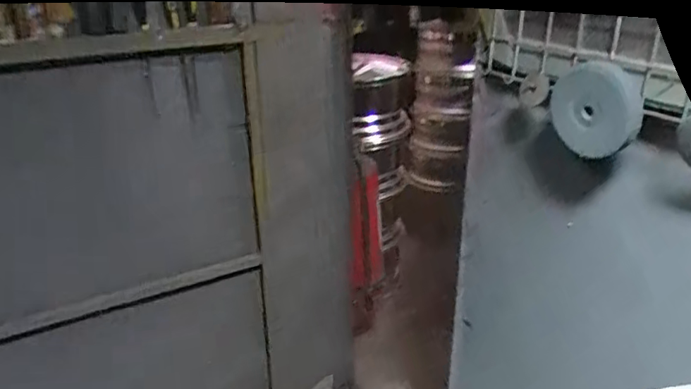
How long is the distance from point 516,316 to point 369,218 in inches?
29.05

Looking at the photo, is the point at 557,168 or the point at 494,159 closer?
the point at 557,168

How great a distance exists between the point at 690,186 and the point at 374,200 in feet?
3.362

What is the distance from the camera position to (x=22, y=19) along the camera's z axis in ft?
3.322

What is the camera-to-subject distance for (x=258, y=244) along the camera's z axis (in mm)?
1498

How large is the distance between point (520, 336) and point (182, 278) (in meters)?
0.880

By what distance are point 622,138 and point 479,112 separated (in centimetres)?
31.7

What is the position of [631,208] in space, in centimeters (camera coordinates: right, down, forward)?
(40.0, 2.0, 78.7)

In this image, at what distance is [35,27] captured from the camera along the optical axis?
3.307ft

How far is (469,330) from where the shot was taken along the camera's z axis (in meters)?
1.091

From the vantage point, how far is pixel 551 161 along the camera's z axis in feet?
2.886

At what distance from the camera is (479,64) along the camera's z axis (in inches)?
36.63

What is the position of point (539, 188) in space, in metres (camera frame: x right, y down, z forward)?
(0.321, -0.010, 0.930)

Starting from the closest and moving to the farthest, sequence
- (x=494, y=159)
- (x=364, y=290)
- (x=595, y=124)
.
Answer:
(x=595, y=124) < (x=494, y=159) < (x=364, y=290)

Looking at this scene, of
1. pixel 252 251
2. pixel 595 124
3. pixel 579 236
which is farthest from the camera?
pixel 252 251

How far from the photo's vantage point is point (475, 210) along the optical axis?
102.2 cm

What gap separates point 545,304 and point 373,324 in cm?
115.1

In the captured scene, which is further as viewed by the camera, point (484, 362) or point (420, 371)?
point (420, 371)

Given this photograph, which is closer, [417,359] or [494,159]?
[494,159]

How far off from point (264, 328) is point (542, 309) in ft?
3.661

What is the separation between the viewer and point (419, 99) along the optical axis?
9.535 feet

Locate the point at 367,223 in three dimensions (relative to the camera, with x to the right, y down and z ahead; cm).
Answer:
(6.6, 9.0, 173.2)

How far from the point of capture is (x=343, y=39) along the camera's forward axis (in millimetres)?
1177
